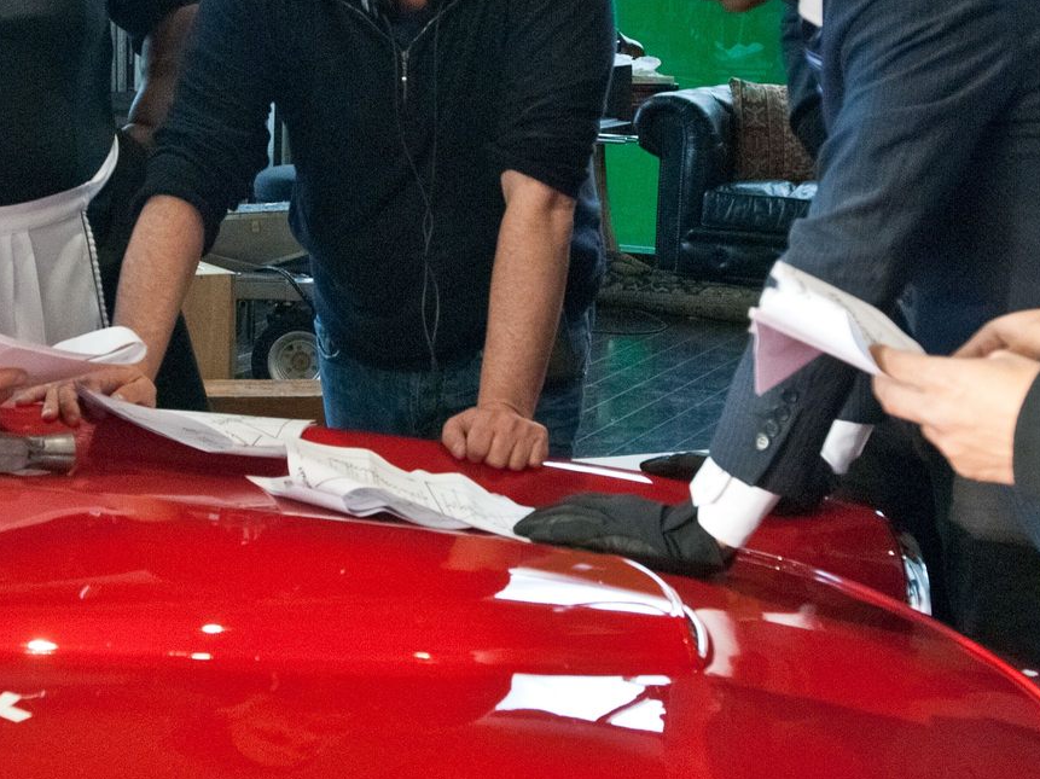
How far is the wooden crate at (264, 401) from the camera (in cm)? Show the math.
Opposite edges: (206, 399), (322, 399)
Physical size: about 25.0 cm
Size in pixels = 322 - 206 = 116 px
Focal length: about 1930 px
Distance = focal length * physical size / size in pixels = 1930 * 25.0 / 116 = 415.9 cm
